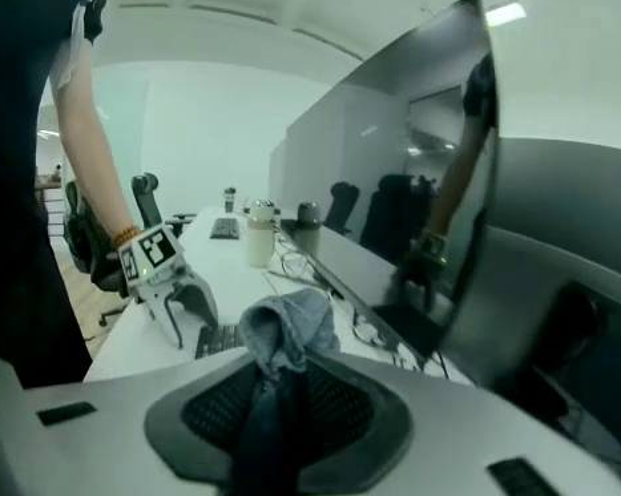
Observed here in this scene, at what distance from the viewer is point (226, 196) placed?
149.3 cm

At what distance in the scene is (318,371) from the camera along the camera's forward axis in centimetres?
8.7

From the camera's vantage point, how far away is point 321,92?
2420 mm

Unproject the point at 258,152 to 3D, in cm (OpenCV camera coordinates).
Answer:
(-62.4, -120.5, 229.6)

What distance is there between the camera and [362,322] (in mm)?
422

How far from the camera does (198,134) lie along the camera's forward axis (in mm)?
1968

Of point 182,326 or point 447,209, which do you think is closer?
point 447,209

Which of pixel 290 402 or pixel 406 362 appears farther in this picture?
pixel 406 362

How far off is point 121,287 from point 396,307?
4.400 ft

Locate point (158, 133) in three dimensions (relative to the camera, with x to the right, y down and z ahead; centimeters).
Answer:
(-176.3, -139.4, 177.8)

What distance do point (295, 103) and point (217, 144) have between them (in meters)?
1.189

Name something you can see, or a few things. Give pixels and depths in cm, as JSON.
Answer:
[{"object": "cloth", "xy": [285, 317], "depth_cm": 9.9}]

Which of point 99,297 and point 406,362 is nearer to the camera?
point 406,362

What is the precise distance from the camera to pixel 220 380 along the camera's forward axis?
64 mm

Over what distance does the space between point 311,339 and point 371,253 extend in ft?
0.617

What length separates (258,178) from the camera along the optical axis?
93.03 inches

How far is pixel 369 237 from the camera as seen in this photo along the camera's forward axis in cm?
27.4

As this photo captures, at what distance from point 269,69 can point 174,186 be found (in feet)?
6.508
